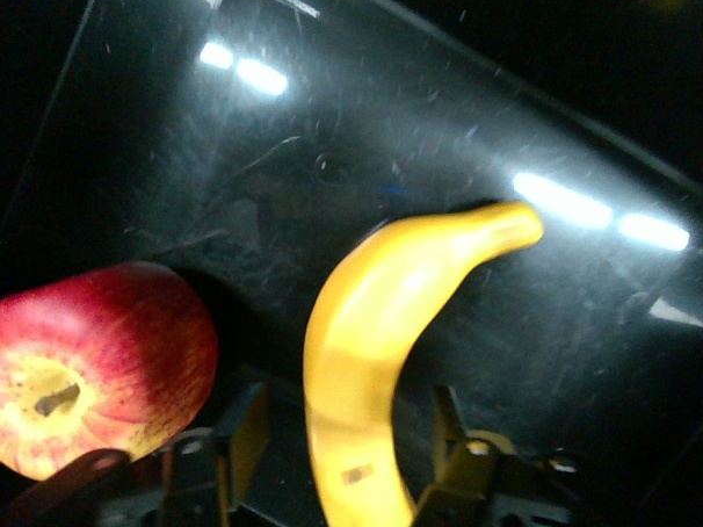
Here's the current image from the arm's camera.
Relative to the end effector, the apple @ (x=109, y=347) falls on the left.
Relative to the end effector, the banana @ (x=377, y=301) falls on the right.
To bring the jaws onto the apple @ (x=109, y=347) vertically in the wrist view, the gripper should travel 3.8 cm up.
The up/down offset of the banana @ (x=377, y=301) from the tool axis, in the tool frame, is 4.9 cm up.
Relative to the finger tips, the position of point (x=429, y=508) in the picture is lower.
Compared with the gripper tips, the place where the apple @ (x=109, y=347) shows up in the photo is higher.
